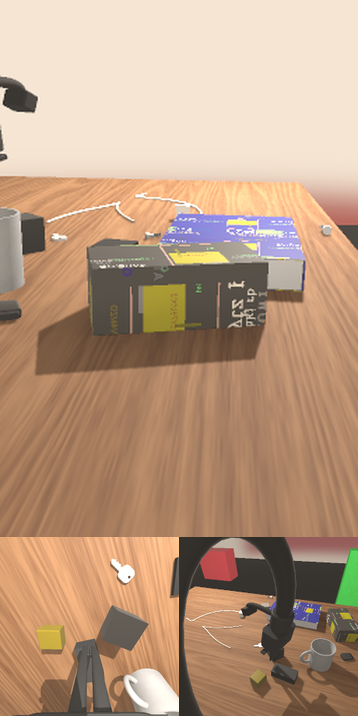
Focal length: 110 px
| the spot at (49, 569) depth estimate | 16.1 centimeters |
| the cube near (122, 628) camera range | 14.1 centimeters |
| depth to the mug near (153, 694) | 16.9 centimeters |
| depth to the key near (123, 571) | 15.5 centimeters |
